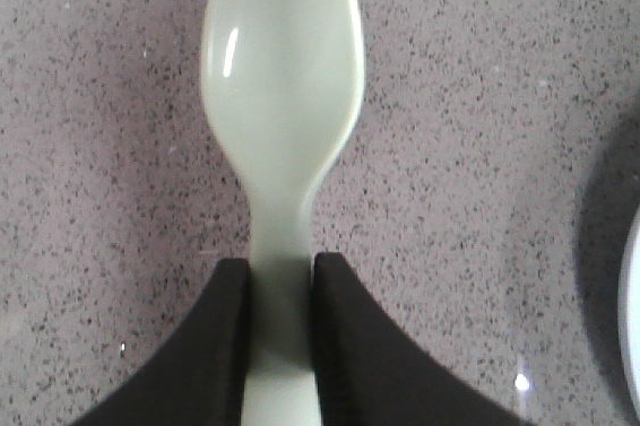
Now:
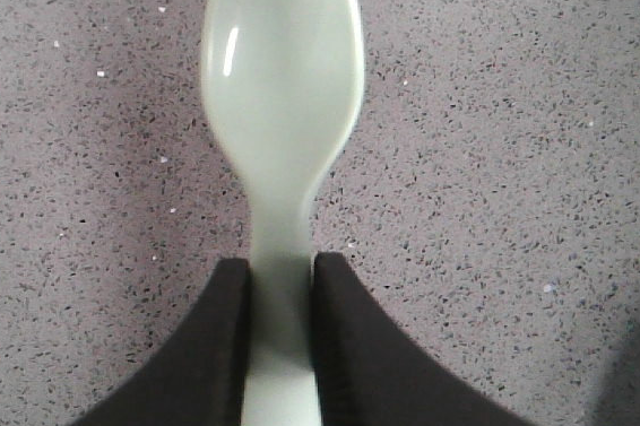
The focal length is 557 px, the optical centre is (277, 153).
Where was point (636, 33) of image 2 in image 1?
out of view
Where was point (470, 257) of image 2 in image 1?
[472, 52]
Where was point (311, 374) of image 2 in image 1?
moved
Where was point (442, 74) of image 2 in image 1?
out of view
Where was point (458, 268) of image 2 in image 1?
[460, 61]
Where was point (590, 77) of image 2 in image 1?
out of view
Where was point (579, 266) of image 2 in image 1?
[574, 64]
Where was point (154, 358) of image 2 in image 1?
on the gripper
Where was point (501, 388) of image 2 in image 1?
[497, 168]
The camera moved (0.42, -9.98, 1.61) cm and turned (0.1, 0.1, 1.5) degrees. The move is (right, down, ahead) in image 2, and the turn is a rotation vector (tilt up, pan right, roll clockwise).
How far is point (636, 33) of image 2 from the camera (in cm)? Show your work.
Match in image 1: out of view, so can't triangulate
Estimated depth ≈ 28.4 cm
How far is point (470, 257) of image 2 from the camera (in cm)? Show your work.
Match in image 1: (472, 52)
Lens distortion: small
Corrected for the turn = (472, 52) rotated by (-0.1, -0.1, -1.5) degrees = (468, 48)
Shift in y = 48 − 257 = -209 px
Pixels from centre = 48 − 153 = -105 px
Depth = (focal length × move down − pixels from centre × move ahead) ÷ shift = (557 × (-9.98) − (-105) × 1.61) ÷ (-209) = (-5558.86 − (-169.05)) ÷ (-209) = -5389.81 ÷ (-209) = 25.8 cm
